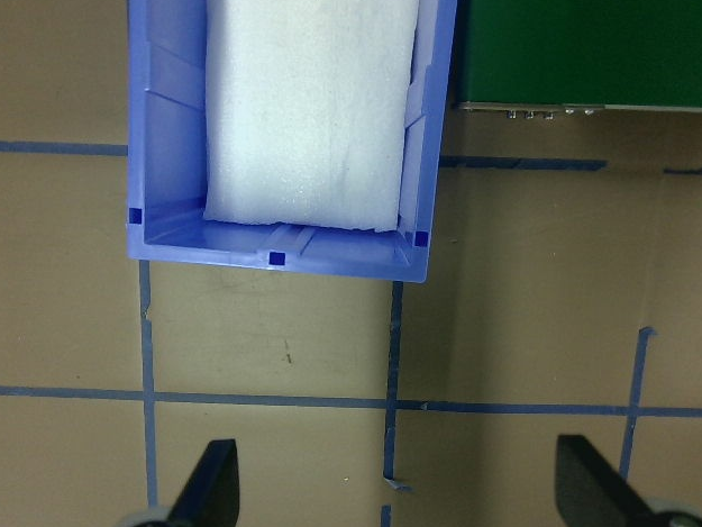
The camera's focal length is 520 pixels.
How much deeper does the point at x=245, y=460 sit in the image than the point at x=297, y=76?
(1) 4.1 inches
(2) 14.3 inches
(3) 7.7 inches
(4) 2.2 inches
(1)
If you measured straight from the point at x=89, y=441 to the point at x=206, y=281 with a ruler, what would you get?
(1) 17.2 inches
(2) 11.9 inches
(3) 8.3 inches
(3)
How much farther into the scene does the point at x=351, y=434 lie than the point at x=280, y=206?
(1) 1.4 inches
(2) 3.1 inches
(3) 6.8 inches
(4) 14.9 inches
(2)
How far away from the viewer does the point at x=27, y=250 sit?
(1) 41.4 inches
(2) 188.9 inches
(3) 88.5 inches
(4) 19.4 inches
(4)
